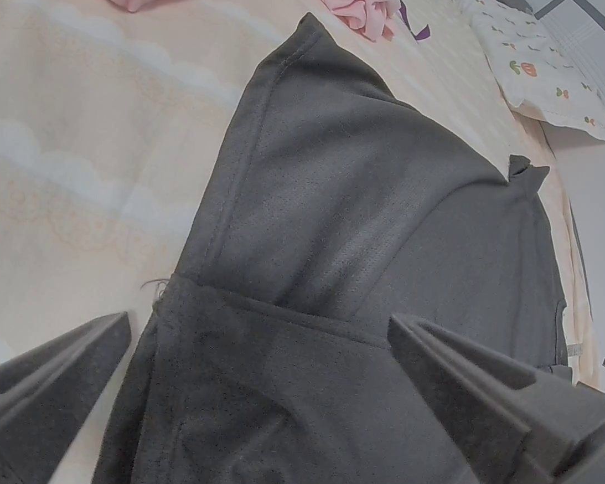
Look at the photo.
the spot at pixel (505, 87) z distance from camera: 55 cm
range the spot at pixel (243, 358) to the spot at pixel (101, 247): 7 cm
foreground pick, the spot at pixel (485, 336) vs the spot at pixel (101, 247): The spot at pixel (101, 247)
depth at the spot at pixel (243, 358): 11 cm
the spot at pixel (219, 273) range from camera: 11 cm
